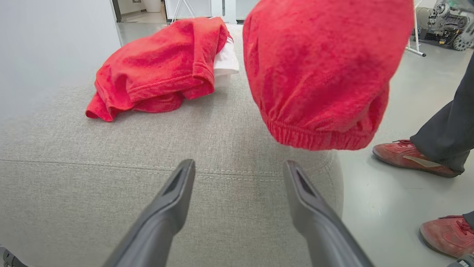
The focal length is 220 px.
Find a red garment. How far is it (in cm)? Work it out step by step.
Pixel: (157, 72)
Opposite edges: (88, 105), (225, 42)
Apparent span = √((225 − 88)² + (105 − 42)²) = 151 px
True span ≈ 20.1 cm
Distance from the camera = focal length × true span / apparent span = 220 × 20.1 / 151 = 29.3 cm
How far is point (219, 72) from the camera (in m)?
0.298
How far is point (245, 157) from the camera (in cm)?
25.7
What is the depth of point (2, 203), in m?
0.273
